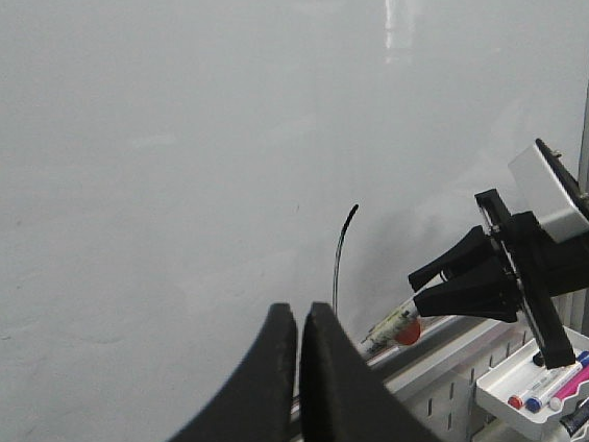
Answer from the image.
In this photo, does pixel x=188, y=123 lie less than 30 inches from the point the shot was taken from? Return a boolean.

True

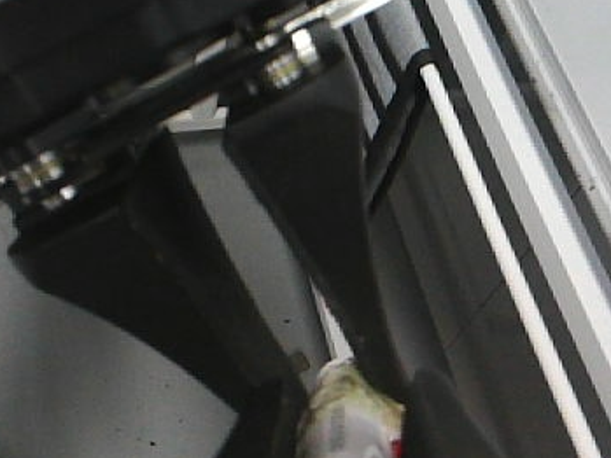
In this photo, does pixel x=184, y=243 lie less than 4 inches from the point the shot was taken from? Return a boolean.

False

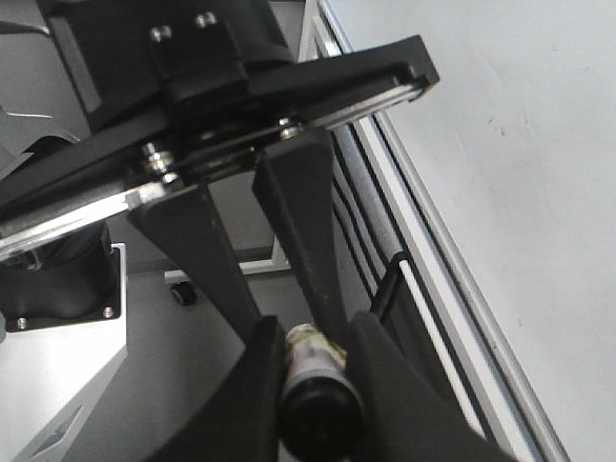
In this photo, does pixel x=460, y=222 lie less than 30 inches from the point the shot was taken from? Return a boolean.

True

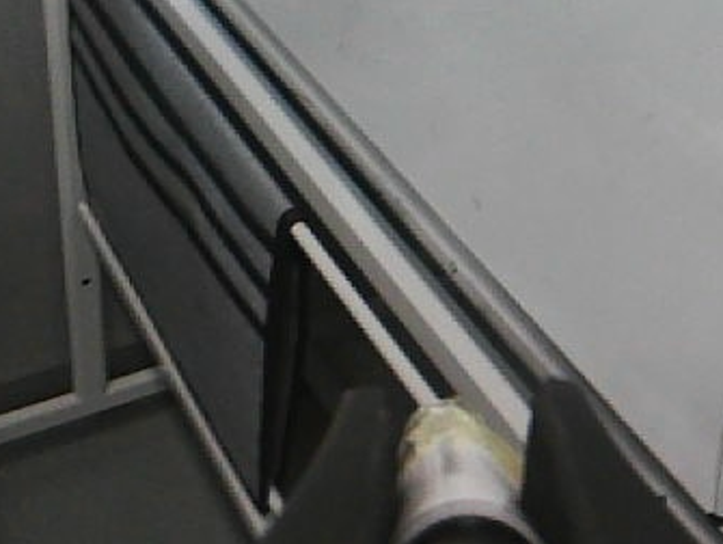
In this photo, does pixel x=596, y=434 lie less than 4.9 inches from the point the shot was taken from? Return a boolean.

True

